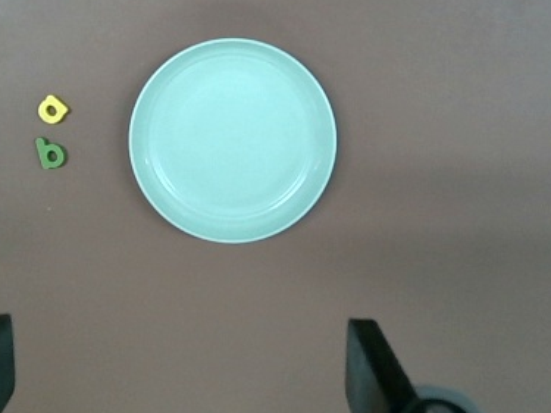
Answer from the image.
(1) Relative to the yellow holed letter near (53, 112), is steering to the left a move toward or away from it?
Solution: Toward
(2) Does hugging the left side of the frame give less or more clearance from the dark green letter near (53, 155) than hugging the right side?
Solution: Less
